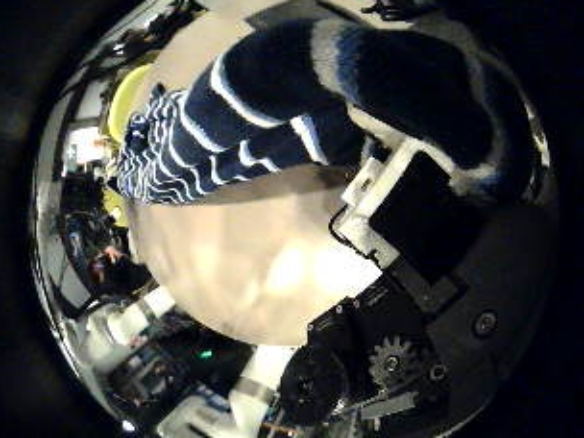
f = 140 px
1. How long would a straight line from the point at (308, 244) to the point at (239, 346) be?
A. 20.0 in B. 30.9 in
A
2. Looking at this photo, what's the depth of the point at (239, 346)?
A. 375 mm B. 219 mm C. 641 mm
A
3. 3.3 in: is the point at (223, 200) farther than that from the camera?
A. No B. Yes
B
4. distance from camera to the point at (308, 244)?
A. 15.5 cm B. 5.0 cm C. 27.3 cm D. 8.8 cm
A
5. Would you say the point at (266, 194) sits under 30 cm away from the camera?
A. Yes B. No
A
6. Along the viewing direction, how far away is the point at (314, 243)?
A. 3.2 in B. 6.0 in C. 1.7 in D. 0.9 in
B
